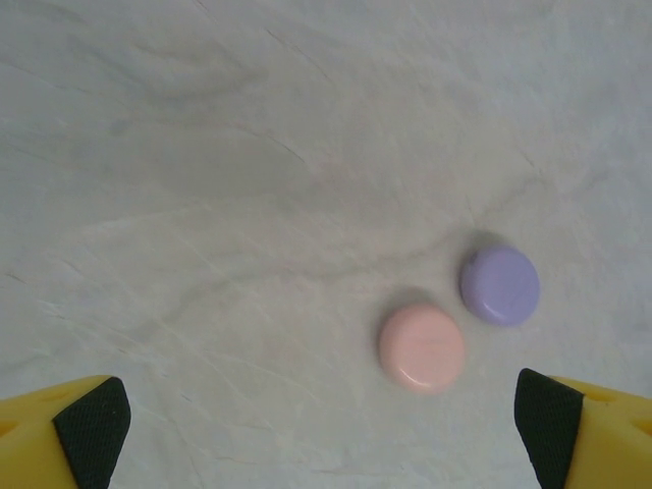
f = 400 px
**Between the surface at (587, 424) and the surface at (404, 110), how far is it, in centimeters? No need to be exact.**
Best guess: 22 cm.

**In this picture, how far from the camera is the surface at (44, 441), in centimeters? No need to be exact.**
It's roughly 7 cm from the lens.

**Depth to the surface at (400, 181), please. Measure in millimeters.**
Roughly 248 mm.

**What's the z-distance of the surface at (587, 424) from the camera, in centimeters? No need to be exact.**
Roughly 7 cm.

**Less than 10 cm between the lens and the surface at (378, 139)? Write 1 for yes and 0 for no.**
0

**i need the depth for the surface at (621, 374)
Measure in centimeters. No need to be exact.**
About 28 cm.

